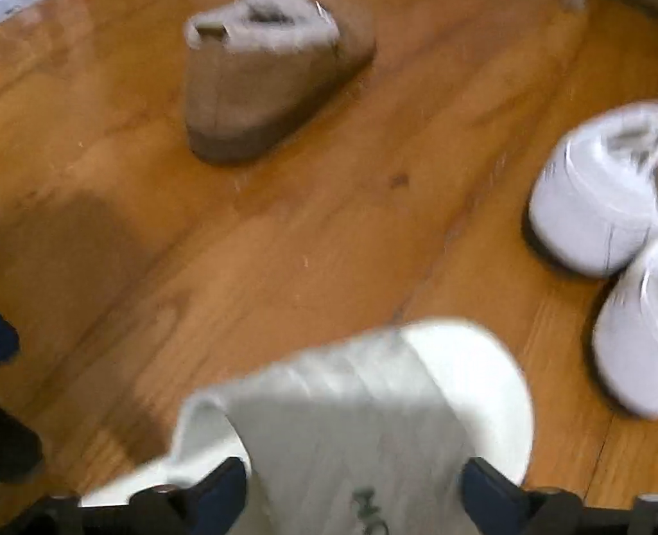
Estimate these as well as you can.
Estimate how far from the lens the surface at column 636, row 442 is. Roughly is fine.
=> It's roughly 22 centimetres from the lens.
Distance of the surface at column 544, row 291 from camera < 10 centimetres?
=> Nope.
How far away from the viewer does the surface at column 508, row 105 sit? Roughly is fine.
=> Roughly 40 centimetres from the viewpoint.
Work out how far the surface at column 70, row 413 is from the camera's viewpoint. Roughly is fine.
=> It's about 21 centimetres away.
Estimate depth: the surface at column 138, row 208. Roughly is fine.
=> Maybe 29 centimetres.
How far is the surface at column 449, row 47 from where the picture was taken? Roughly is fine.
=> About 46 centimetres.
